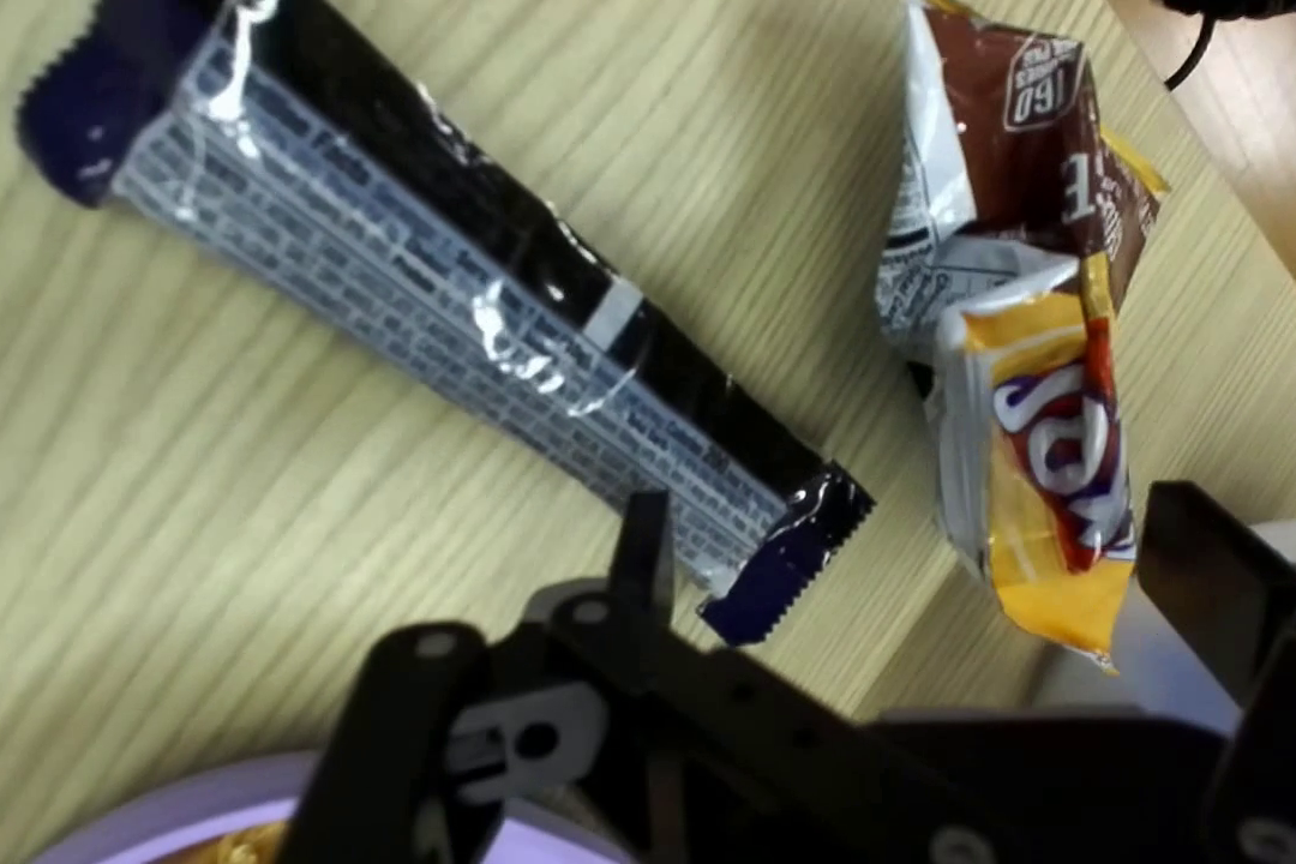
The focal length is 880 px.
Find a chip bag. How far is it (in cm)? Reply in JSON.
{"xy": [1026, 199], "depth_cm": 15.9}
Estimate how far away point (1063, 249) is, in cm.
15.3
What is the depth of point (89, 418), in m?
0.141
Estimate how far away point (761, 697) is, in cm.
9.2
